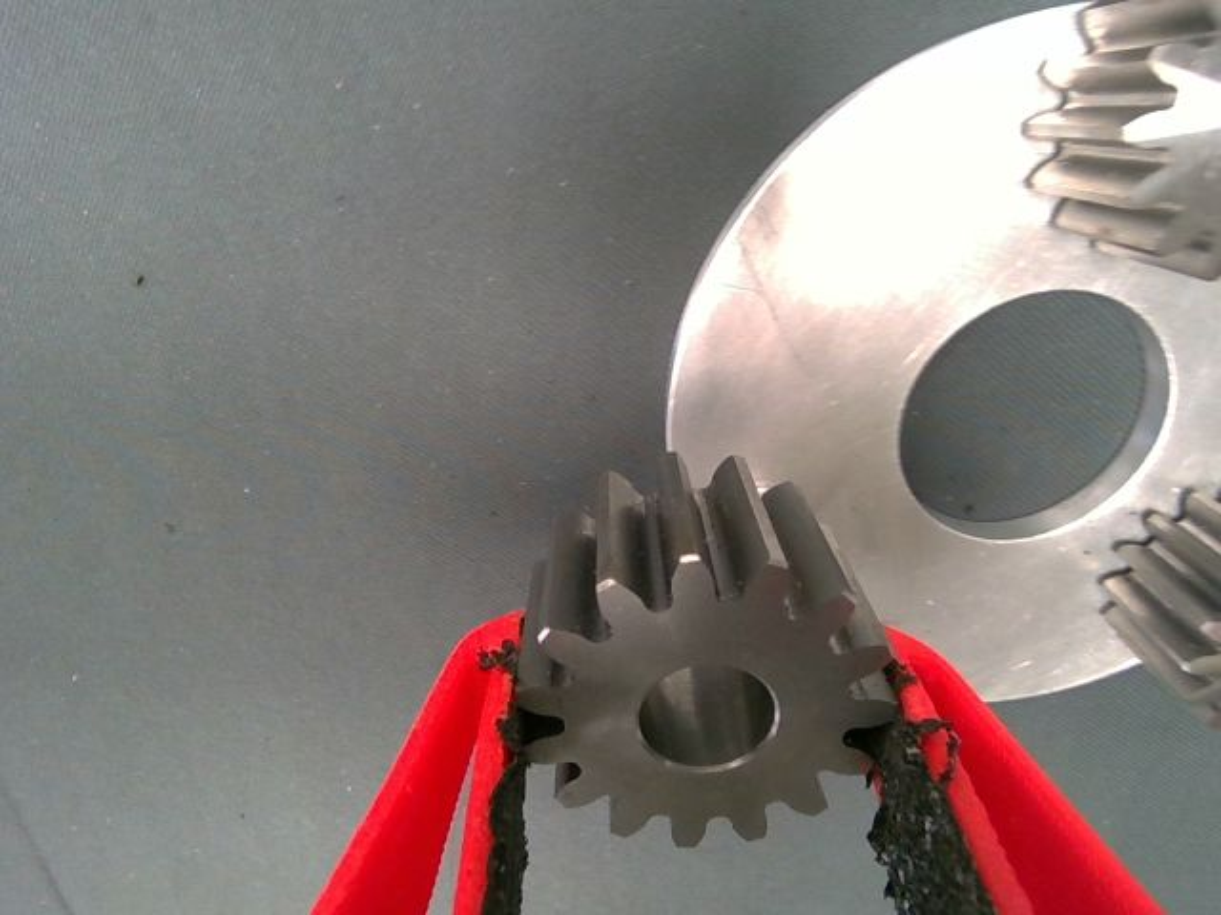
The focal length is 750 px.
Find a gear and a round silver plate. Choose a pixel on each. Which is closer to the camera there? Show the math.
Gear: at (706, 652), depth ≈ 7.6 cm
Round silver plate: at (897, 223), depth ≈ 12.5 cm
Comparison: 7.6 < 12.5
Closer to the camera: gear
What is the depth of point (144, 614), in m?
0.167
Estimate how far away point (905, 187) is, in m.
0.123
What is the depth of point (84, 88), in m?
0.122
